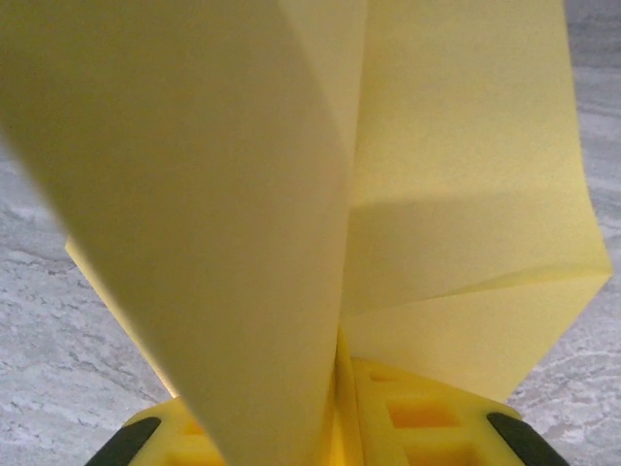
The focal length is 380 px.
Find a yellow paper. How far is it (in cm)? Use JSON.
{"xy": [477, 257], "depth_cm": 8.0}
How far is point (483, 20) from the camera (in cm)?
6.7
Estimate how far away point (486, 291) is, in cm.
8.2
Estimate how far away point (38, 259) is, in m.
0.087
